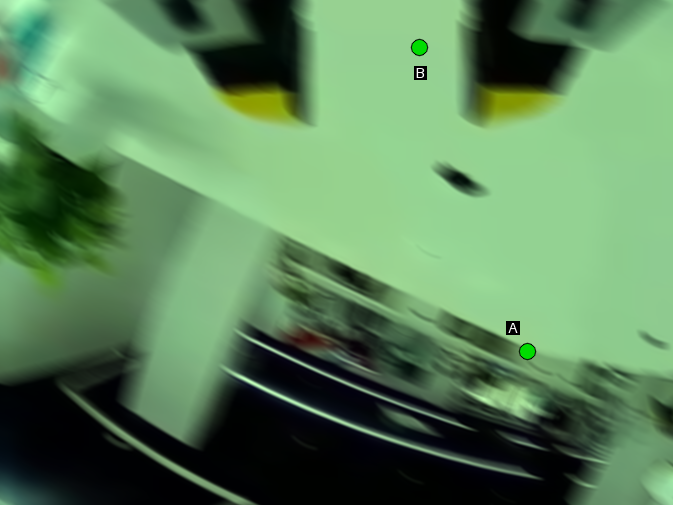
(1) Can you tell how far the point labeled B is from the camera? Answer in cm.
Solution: 15.3
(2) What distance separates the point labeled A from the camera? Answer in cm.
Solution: 234.8
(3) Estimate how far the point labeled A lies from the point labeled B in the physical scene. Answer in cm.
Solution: 279.6
